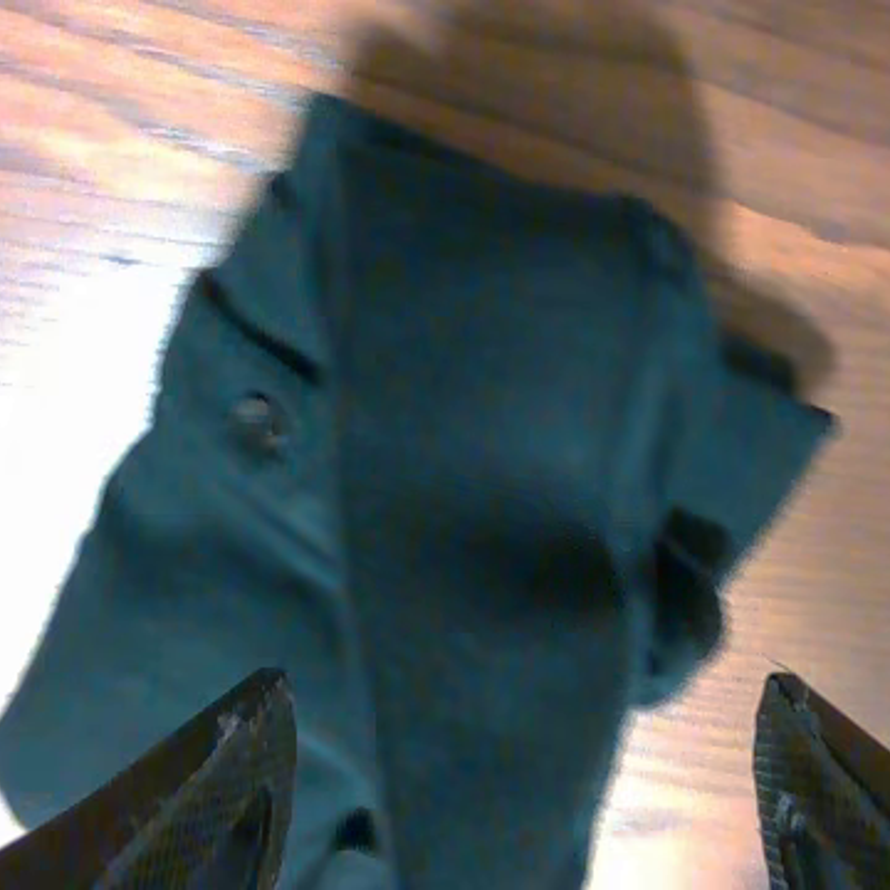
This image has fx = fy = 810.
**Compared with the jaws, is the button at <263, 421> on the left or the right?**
left

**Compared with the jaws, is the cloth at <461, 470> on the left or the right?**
left

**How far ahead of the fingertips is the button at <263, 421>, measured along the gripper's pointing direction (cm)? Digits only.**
8.3

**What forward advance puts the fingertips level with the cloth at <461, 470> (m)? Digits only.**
0.070

